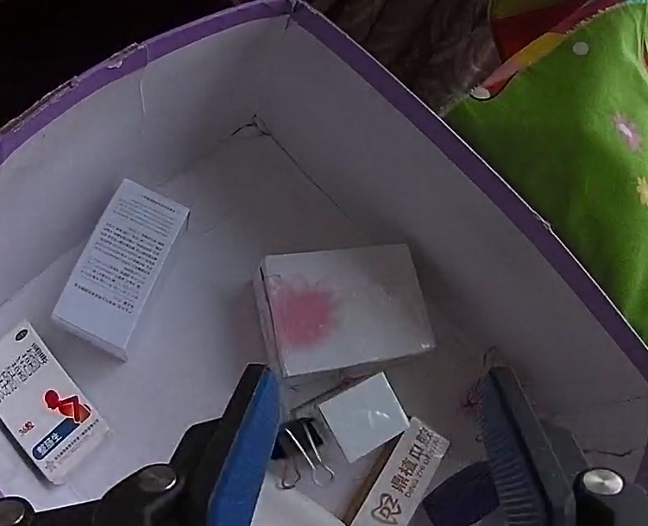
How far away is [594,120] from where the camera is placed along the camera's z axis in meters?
0.25

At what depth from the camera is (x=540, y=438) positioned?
9.2 centimetres

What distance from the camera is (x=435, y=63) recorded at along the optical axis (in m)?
0.75

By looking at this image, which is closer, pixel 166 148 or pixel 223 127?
pixel 166 148

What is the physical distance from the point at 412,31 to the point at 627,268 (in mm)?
592

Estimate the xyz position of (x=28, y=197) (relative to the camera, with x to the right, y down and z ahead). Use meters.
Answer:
(-0.137, -0.028, 0.218)

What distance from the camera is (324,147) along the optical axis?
315 mm

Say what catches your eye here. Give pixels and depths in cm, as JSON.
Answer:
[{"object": "binder clip", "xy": [304, 449], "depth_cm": 27.5}, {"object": "white printed carton", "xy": [120, 278], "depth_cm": 25.1}, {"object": "small white cube box", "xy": [364, 416], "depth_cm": 25.6}, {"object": "purple-rimmed box", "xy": [502, 195], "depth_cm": 24.6}, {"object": "pink blot", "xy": [306, 314], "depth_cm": 27.7}, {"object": "red-and-white medicine carton", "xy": [38, 412], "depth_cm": 21.3}]

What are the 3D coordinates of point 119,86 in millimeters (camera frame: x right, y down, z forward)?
(-93, -78, 218)

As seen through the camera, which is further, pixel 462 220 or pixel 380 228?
pixel 380 228

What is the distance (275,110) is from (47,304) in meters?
0.18

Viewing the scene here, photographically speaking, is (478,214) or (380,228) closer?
(478,214)

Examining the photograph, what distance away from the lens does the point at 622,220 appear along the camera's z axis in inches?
9.80

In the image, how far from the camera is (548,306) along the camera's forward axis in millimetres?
266

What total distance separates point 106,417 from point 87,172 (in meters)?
0.13

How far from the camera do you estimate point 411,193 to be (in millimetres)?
288

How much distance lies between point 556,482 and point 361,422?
182 mm

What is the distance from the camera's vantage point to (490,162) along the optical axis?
265 mm
